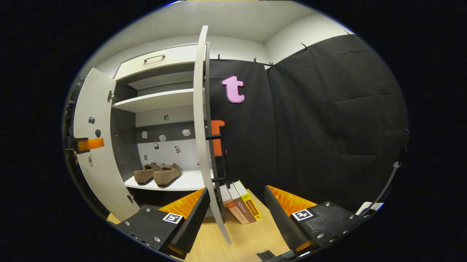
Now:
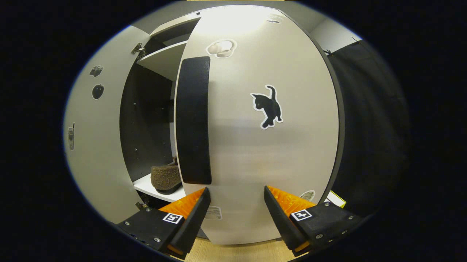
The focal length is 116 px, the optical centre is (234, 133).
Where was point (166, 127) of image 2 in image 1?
[134, 146]
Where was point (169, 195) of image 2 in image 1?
[146, 184]
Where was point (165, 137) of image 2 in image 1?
[136, 153]
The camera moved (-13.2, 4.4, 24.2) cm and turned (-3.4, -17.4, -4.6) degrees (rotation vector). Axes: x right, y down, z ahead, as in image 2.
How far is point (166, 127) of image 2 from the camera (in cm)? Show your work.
In image 1: (134, 146)
Lens distortion: too large to triangulate
Depth: about 48.3 cm
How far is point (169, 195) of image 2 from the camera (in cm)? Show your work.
In image 1: (146, 184)
Lens distortion: too large to triangulate
Depth: about 21.5 cm
